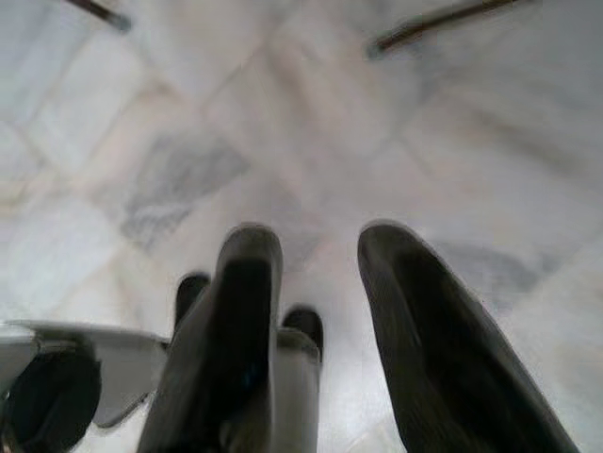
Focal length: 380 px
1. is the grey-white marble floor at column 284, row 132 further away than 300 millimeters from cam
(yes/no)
Yes.
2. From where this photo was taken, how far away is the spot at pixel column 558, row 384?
~582 millimeters.
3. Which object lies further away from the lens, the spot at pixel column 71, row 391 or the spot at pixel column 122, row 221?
The spot at pixel column 122, row 221.
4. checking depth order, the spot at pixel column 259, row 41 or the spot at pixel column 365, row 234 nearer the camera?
The spot at pixel column 365, row 234.
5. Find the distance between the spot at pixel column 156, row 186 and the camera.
~672 millimeters.
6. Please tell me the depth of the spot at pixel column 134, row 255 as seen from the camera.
~665 millimeters.
